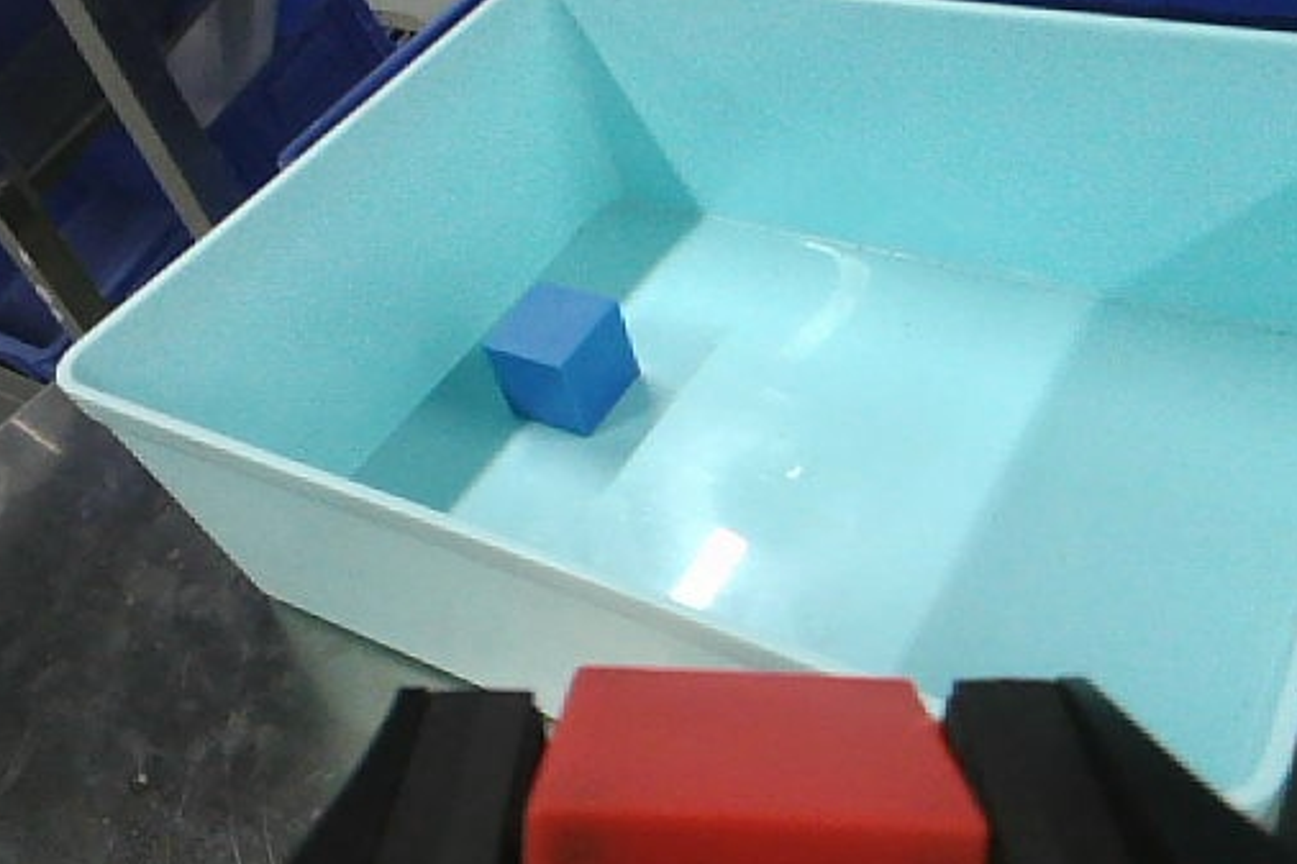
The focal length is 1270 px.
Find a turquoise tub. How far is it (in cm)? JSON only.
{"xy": [1021, 306], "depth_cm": 43.9}
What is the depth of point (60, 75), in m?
1.034
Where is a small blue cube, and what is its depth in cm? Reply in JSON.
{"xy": [565, 362], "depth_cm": 40.6}
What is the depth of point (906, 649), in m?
0.350
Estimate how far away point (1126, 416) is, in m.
0.395
